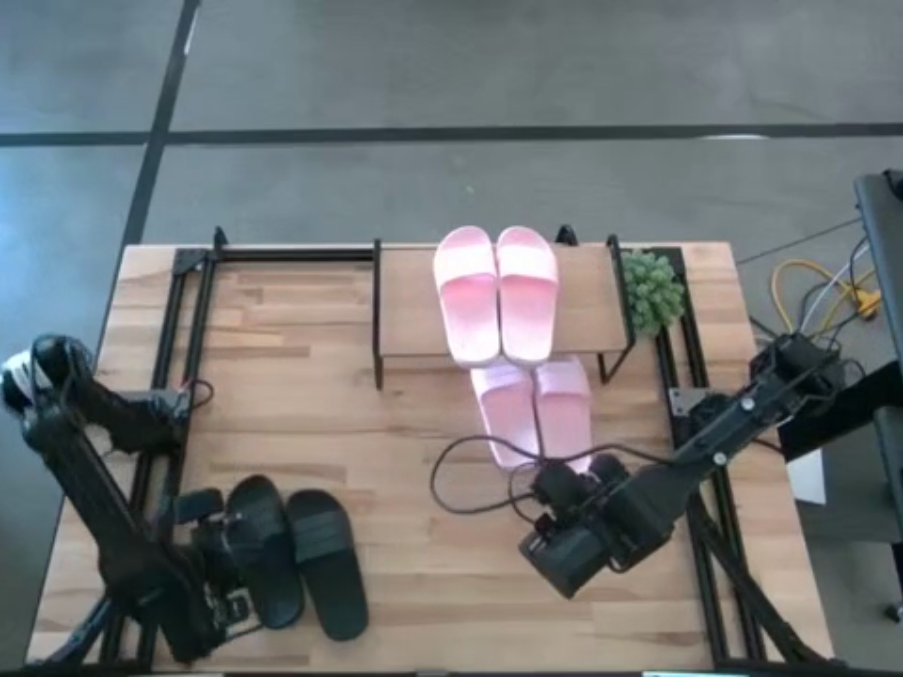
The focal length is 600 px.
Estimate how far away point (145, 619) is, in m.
0.671
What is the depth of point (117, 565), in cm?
63.2
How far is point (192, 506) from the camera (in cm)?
82.5
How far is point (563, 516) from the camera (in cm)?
75.8
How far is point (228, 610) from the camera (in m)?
0.783
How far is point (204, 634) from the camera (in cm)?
68.1
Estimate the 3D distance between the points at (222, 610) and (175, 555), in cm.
17.3
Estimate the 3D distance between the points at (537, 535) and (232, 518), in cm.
39.5
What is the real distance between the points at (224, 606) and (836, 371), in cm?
78.7
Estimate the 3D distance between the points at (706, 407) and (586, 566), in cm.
37.6
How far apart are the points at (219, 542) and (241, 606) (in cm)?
9.2
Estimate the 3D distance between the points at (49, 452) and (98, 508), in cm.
7.7
